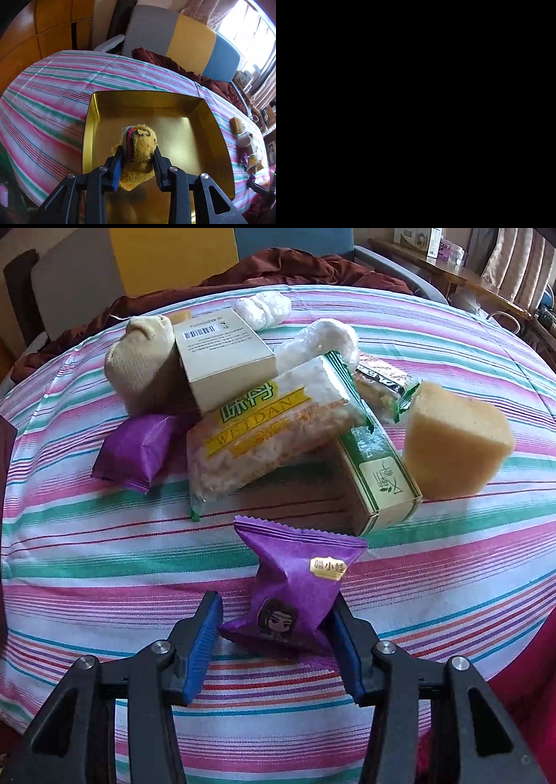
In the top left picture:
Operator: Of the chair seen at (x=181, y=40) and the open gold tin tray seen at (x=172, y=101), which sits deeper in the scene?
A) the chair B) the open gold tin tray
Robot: A
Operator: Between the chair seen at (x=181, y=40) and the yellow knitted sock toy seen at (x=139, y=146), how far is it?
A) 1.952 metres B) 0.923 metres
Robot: B
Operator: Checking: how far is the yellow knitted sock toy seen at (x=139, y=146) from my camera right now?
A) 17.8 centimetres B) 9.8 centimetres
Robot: B
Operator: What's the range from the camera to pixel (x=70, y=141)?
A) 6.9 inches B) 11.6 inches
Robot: A
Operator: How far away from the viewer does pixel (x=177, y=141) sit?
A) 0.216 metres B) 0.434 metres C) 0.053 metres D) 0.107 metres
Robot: A
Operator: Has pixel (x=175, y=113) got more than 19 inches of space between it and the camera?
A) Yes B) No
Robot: B
